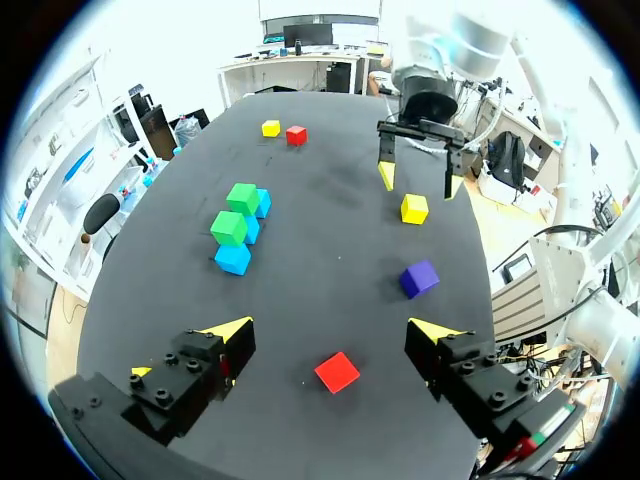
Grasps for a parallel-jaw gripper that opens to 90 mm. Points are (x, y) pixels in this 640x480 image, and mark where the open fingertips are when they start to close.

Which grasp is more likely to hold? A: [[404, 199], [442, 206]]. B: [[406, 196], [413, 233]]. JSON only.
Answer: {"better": "B", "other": "slips"}

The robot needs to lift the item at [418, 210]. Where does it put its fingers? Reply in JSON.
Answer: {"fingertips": [[389, 208], [431, 217]]}

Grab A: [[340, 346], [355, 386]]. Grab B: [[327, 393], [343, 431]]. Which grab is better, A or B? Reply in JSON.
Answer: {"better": "A", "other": "finger_hits_object"}

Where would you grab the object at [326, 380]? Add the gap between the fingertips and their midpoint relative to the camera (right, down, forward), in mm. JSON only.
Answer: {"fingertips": [[314, 386], [357, 356]], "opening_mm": 53, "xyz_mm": [7, 126, 181]}

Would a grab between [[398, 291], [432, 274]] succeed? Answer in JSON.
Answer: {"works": true}

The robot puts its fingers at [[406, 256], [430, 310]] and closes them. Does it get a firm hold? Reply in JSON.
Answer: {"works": true}

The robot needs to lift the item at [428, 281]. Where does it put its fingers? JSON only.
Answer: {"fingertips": [[401, 264], [430, 302]]}

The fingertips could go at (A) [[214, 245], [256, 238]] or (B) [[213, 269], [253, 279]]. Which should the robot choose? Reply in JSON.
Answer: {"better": "A", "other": "misses"}

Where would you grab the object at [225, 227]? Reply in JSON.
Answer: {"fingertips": [[213, 242], [251, 247]]}

